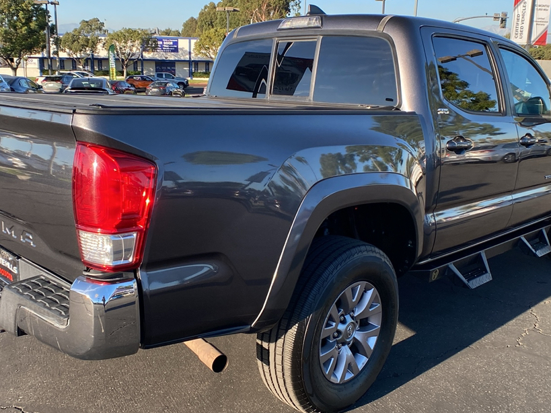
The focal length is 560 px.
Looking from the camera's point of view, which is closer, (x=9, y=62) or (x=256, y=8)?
(x=9, y=62)

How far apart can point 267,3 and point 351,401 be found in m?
58.3

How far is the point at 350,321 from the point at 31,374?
70.6 inches

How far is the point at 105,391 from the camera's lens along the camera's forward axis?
2.96 m

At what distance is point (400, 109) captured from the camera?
127 inches

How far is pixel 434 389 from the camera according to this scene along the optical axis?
3139 mm

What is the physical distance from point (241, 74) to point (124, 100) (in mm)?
1558

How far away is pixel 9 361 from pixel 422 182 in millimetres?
2575

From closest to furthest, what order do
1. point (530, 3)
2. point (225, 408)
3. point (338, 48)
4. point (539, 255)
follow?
point (225, 408)
point (338, 48)
point (539, 255)
point (530, 3)

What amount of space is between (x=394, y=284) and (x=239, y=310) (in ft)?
3.39

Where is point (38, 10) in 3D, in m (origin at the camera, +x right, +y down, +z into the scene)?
(-19.44, -16.09, 45.46)

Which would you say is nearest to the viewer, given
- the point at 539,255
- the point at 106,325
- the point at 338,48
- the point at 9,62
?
the point at 106,325

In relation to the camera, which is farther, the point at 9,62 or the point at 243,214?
the point at 9,62

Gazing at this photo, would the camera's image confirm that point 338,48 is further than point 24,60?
No

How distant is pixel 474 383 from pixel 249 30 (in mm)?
2967

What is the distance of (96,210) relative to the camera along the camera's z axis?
1962mm

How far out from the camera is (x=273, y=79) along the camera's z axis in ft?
13.4

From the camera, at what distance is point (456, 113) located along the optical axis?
3.44 m

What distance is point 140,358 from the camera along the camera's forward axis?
3.31 meters

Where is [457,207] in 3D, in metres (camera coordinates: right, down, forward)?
(1.12, 0.01, 3.52)

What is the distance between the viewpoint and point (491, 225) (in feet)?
12.9

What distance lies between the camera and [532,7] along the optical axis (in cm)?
1984

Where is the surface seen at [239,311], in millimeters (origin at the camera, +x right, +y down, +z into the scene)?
(-150, 439, 2331)
